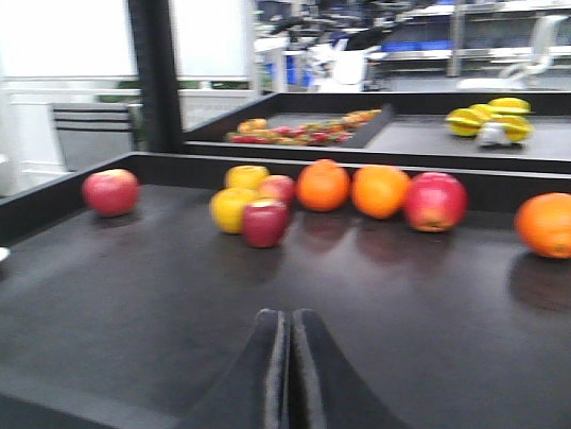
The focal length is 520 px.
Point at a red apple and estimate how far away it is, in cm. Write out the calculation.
Position in the image: (434, 207)
Opposite edges: (404, 202), (467, 202)
Span in pixels = 467 - 404 = 63 px
Physical span ≈ 9.8 cm
Distance = focal length * physical span / span in pixels = 520 * 9.8 / 63 = 80.9 cm
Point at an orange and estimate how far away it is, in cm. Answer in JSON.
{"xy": [555, 224], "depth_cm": 71.2}
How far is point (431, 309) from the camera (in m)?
0.642
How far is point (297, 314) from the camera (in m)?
0.112
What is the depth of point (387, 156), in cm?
106.0
